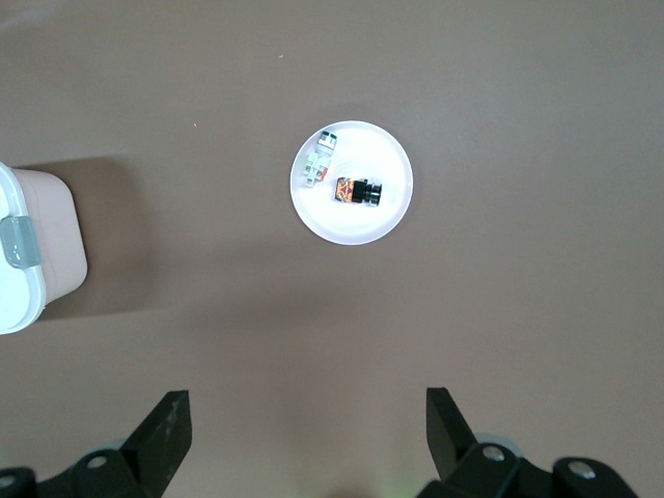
Give the pixel coordinates of a plate.
(342, 229)

Depth to pixel (369, 473), please. (Unit: cm)
70.0 cm

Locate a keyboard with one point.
not in this picture

